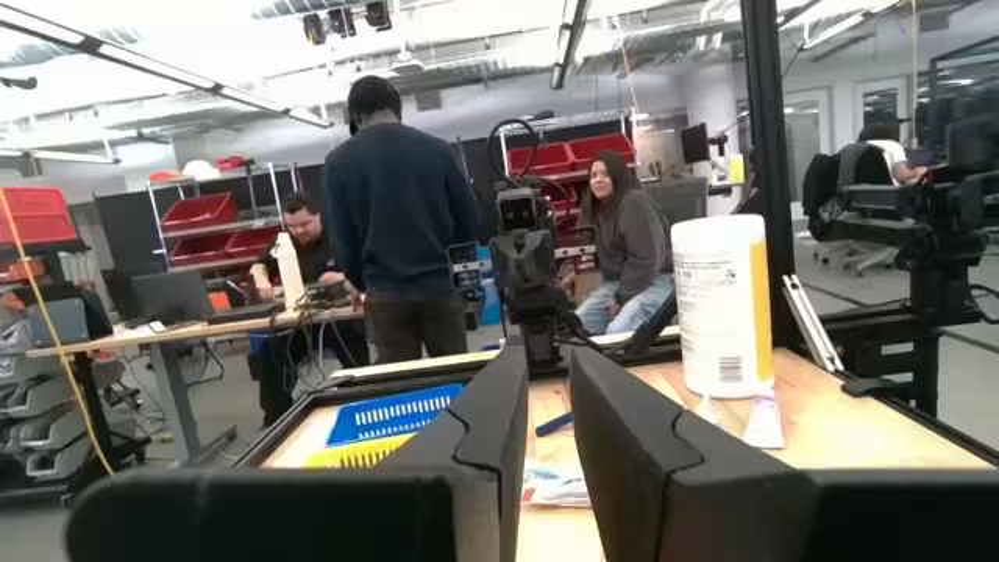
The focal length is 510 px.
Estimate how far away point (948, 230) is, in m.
0.712
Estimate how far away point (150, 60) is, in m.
3.736
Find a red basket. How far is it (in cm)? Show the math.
Pixel: (199, 211)
Endpoints: (163, 217), (234, 207)
Span in the image = √((234 − 163)² + (217 − 207)²) = 72 px
True span ≈ 53.8 cm
Depth = focal length × true span ÷ span in the image = 510 × 53.8 ÷ 72 = 381.1 cm
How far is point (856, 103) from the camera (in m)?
4.316
